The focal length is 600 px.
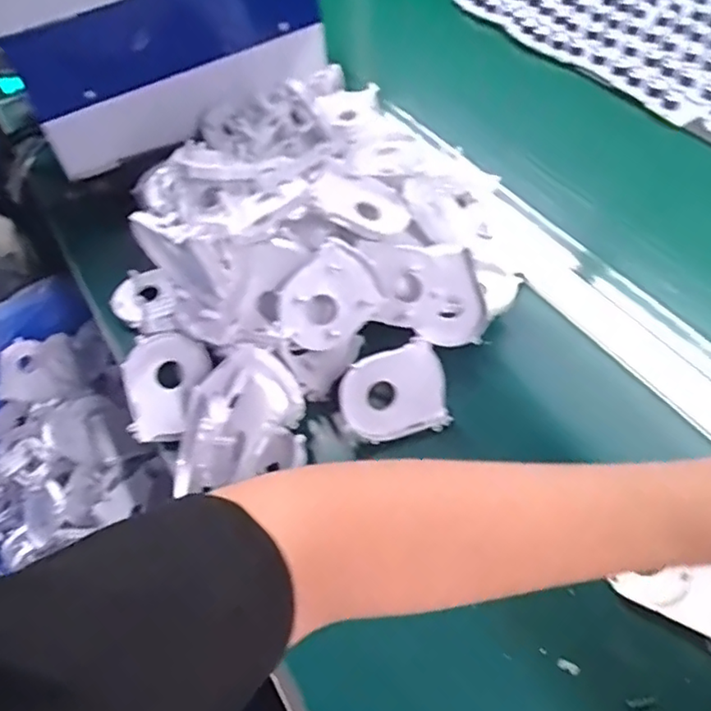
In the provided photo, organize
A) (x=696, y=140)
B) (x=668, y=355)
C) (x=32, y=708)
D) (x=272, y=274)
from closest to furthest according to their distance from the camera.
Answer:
1. (x=32, y=708)
2. (x=272, y=274)
3. (x=668, y=355)
4. (x=696, y=140)

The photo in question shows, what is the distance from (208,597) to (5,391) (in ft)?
2.25

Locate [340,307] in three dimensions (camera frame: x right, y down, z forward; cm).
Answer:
(-1.2, -3.7, 46.5)

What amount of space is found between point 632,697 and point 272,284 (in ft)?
1.19

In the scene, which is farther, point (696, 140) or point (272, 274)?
point (696, 140)

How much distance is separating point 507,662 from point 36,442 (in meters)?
0.63

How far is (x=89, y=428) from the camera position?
0.71m

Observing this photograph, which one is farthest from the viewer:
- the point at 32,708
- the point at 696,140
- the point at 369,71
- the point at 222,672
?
the point at 369,71

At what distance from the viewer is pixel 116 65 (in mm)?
722

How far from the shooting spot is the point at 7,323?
0.77 metres

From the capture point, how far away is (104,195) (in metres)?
0.64

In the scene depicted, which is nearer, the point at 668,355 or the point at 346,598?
the point at 346,598

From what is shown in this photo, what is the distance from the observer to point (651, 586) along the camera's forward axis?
38.3 cm

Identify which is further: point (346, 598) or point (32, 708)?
point (346, 598)

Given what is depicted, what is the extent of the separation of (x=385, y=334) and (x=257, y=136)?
248mm

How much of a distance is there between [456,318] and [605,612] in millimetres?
243

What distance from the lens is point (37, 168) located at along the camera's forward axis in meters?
0.71

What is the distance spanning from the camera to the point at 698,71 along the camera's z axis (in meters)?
0.71

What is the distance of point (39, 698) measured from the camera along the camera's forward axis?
0.18m

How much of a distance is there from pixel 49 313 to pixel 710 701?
789 mm

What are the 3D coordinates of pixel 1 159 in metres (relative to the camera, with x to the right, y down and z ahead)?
(-0.385, -0.213, 0.657)

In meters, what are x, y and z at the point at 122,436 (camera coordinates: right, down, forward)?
(-0.266, 0.092, 0.691)

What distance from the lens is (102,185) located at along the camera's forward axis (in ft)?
2.08
